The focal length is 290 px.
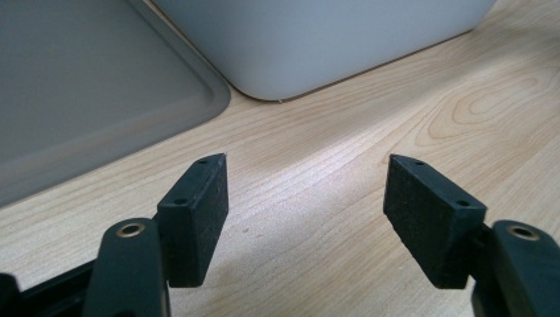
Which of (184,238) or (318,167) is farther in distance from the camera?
(318,167)

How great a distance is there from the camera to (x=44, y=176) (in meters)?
0.130

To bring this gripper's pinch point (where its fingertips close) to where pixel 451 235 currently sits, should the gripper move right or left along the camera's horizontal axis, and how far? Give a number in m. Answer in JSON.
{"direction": "right", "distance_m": 0.031}

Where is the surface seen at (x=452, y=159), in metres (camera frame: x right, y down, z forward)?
(0.104, 0.000, 0.173)

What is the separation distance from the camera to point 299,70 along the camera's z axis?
167mm

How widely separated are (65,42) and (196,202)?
19.8cm

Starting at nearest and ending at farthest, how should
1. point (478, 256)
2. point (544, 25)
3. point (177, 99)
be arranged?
1. point (478, 256)
2. point (177, 99)
3. point (544, 25)

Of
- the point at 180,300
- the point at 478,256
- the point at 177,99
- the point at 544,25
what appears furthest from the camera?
the point at 544,25

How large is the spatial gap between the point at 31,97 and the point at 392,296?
0.688ft

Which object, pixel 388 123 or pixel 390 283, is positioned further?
pixel 388 123

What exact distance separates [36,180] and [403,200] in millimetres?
154

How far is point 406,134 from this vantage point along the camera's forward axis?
182 mm

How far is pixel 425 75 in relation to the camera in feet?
0.760

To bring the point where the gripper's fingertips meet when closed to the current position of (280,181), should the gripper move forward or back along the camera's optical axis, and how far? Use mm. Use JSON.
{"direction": "forward", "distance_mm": 33}

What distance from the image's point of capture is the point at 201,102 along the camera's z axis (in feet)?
0.573

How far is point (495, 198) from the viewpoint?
0.515 ft

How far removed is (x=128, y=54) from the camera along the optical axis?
0.194m

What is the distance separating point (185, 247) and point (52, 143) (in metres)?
0.121

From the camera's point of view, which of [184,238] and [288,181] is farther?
[288,181]

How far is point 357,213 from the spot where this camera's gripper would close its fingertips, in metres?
0.043

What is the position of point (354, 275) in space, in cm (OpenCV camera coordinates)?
(3.1, 4.9, 12.0)

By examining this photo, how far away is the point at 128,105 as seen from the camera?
164 millimetres

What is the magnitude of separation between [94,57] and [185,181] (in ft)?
0.535

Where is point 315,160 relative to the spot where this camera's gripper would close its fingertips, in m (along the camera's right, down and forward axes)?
(0.010, -0.007, 0.045)

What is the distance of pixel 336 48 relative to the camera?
0.172 meters

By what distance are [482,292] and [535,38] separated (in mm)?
378

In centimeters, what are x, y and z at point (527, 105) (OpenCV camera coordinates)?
(19.4, -4.2, 22.3)
